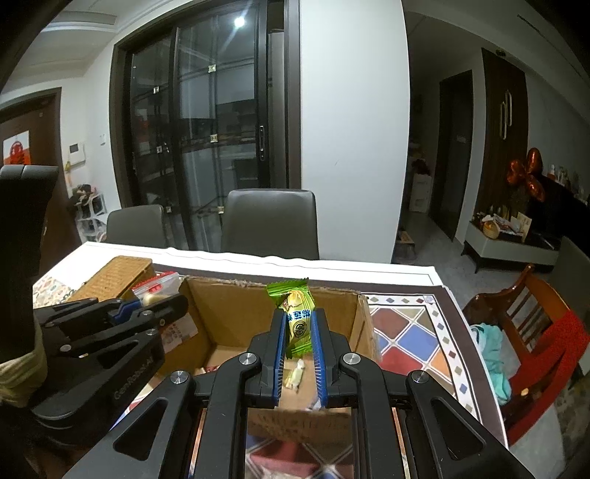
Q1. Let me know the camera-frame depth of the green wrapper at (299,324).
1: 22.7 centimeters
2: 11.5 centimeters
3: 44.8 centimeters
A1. 2: 11.5 centimeters

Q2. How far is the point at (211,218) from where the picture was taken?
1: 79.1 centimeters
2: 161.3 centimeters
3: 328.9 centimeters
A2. 2: 161.3 centimeters

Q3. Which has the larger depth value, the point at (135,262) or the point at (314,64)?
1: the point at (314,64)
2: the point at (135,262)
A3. 1: the point at (314,64)

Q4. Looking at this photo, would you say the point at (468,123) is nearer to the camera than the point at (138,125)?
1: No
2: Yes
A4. 1: No

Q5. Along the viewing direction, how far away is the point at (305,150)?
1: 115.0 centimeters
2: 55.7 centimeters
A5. 1: 115.0 centimeters

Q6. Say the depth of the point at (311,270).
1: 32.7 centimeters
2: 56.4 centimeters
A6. 2: 56.4 centimeters

